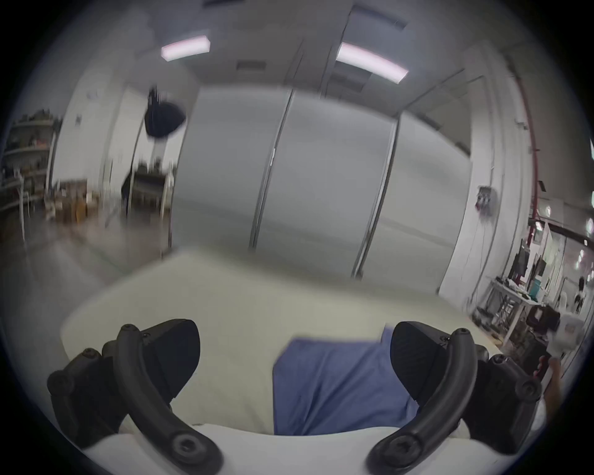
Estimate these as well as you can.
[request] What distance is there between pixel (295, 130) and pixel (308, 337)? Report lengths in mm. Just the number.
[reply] 1489
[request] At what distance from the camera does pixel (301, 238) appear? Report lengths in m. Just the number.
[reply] 1.540
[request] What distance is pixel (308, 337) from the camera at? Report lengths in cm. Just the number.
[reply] 53.4
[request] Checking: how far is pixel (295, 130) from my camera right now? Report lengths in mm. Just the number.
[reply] 1329
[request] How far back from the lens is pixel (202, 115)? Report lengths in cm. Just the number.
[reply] 128.0
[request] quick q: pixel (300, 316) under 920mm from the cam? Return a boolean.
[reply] true
